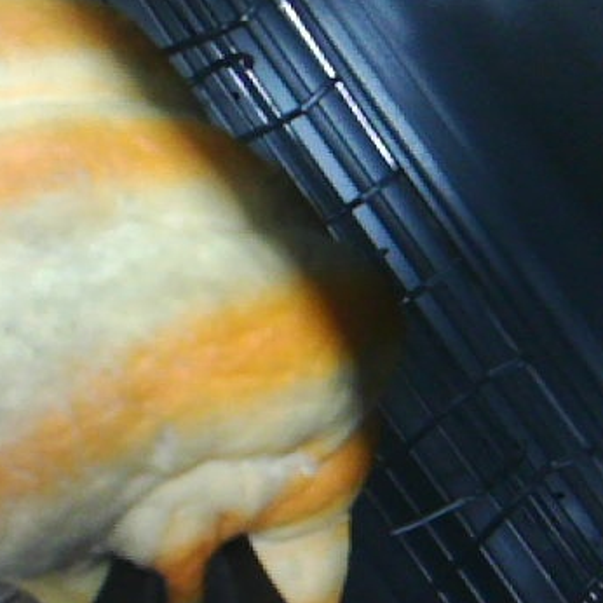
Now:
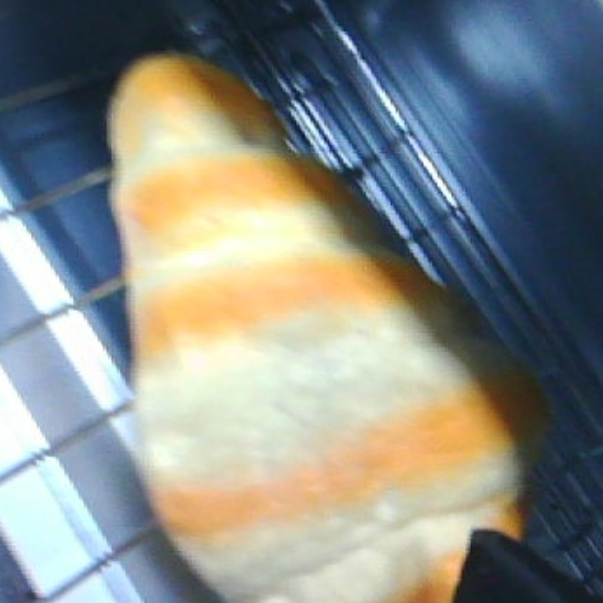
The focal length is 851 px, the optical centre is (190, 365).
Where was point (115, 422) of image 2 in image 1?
out of view
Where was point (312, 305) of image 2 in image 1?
[59, 181]
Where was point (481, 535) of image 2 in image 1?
on the gripper
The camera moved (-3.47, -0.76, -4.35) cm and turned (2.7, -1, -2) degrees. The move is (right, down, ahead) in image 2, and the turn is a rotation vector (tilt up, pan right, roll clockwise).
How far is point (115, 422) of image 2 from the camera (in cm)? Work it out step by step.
In image 1: out of view, so can't triangulate
Depth ≈ 21.1 cm
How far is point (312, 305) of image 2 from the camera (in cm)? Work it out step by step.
In image 1: (59, 181)
Lens distortion: small
Without the rotation = (59, 181) rotated by (-2.7, 1, 2) degrees = (81, 219)
Disparity in x = 81 - 312 = -231 px
Pixels from centre = 81 - 190 = -109 px
Depth = (focal length × move right - pixels from centre × move ahead) / disparity = (851 × (-3.47) - (-109) × (-4.35)) / (-231) = (-2952.97 - 474.15) / (-231) = -3427.12 / (-231) = 14.8 cm
